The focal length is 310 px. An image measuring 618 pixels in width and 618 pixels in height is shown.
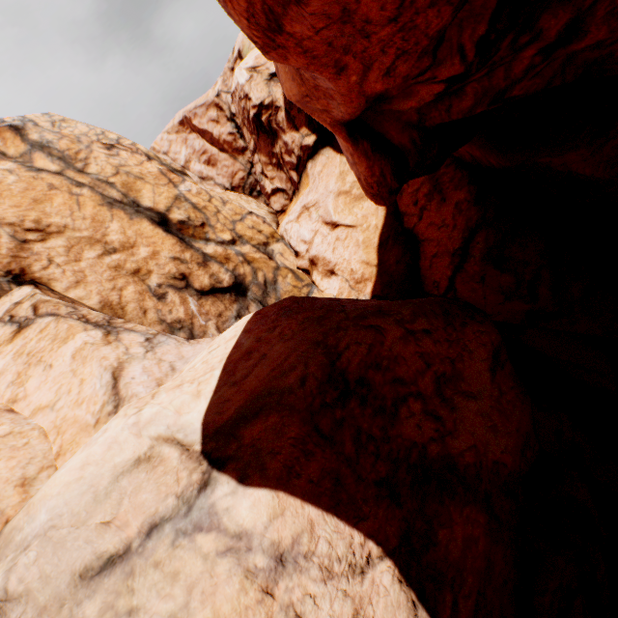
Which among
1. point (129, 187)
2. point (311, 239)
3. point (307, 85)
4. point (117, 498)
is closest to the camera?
point (117, 498)

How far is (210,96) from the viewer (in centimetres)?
2972

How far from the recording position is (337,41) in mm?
3703

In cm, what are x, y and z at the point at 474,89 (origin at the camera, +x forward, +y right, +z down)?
(543, 291, -386)

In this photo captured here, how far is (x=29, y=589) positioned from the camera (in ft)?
5.57

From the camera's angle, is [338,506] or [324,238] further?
[324,238]

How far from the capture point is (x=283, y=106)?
20219 mm

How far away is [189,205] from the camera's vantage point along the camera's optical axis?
17766 mm

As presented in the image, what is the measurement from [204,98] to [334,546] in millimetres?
37342

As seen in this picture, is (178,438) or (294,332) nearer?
(178,438)

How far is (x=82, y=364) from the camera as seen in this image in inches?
326

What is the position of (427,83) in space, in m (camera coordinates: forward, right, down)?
(5.57, 2.13, -4.06)

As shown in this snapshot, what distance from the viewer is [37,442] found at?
7.10m

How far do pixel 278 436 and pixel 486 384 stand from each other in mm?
2266

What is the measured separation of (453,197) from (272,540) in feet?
53.3

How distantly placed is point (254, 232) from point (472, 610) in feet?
63.2

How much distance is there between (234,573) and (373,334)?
1.78 m

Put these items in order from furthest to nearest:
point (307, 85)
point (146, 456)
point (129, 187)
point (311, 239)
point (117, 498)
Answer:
point (311, 239) > point (129, 187) > point (307, 85) > point (146, 456) > point (117, 498)

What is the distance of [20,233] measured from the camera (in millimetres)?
12188

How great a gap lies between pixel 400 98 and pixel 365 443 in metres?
6.66

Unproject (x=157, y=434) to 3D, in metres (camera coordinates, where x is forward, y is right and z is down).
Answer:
(2.30, -1.13, 0.93)

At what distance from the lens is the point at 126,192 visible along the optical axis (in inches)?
623

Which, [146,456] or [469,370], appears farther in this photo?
[469,370]
